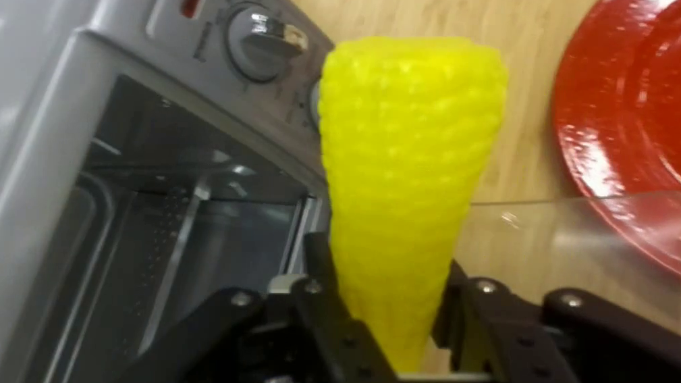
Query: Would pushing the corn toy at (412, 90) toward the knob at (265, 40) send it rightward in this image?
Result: no
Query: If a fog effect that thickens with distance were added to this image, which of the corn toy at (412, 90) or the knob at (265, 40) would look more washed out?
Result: the knob
